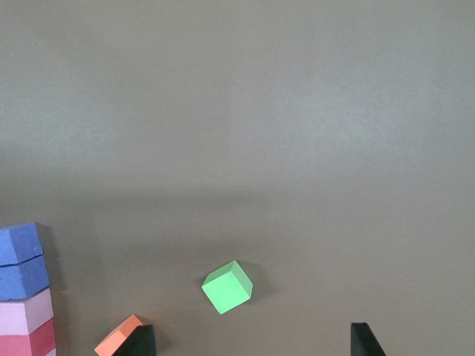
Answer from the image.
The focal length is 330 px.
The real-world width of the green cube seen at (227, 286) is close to 7.4 cm.
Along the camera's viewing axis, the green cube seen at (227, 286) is 55.3 cm out.
